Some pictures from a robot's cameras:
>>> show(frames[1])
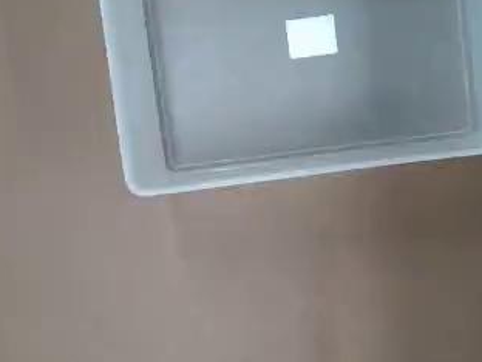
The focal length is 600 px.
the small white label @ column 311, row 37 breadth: 4.5 cm.
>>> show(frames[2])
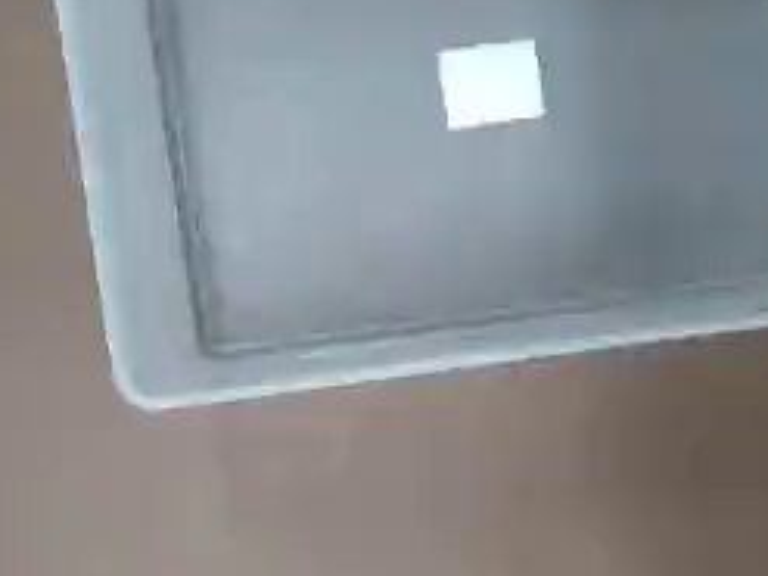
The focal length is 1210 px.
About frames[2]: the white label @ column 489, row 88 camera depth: 56.6 cm.
